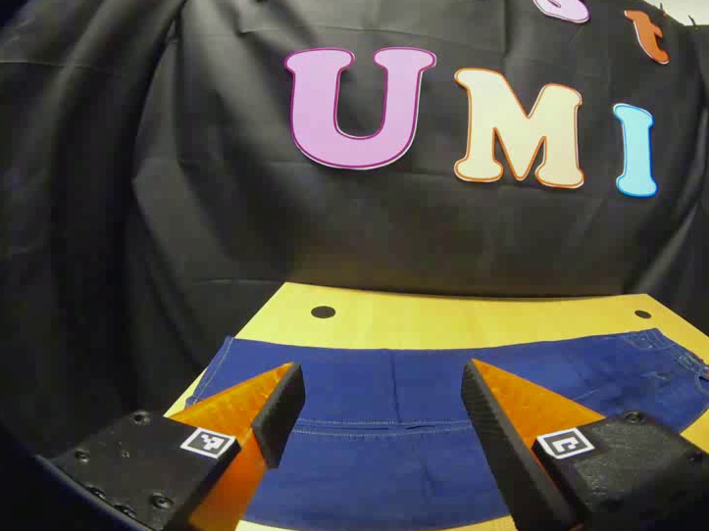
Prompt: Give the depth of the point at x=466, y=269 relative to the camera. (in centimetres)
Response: In camera coordinates, the point at x=466, y=269 has a depth of 67.8 cm.

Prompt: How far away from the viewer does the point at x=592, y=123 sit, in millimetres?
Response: The point at x=592, y=123 lies at roughly 516 mm from the camera.

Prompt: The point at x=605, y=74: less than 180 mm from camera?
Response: No

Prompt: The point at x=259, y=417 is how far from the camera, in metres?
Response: The distance from the camera to the point at x=259, y=417 is 0.101 m.

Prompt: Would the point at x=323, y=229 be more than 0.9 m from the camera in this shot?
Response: No

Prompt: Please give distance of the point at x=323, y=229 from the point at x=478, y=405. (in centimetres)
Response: The point at x=478, y=405 lies at a distance from the point at x=323, y=229 of about 61.2 cm.

